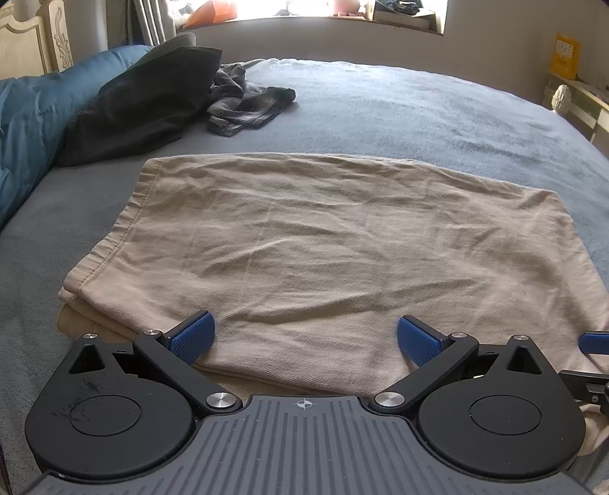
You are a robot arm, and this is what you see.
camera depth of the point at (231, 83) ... 43.1 cm
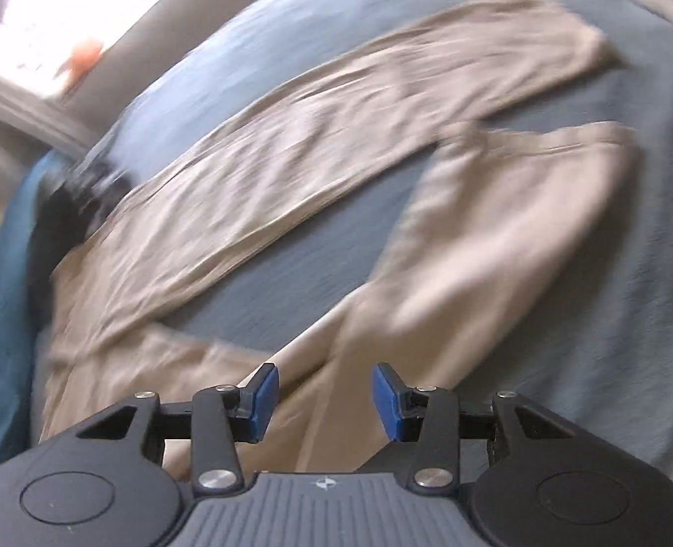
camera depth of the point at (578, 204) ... 21.5 cm
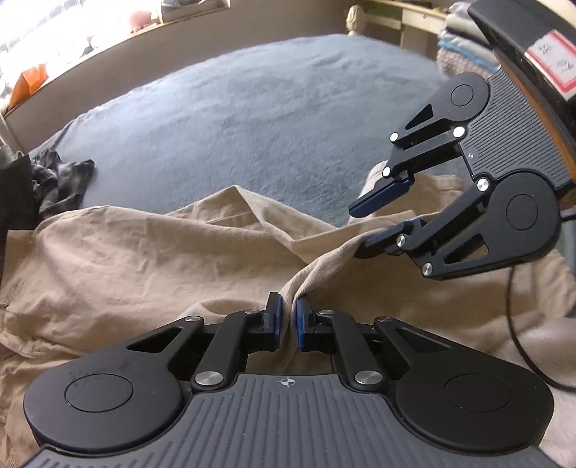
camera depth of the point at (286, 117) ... 41.3 cm
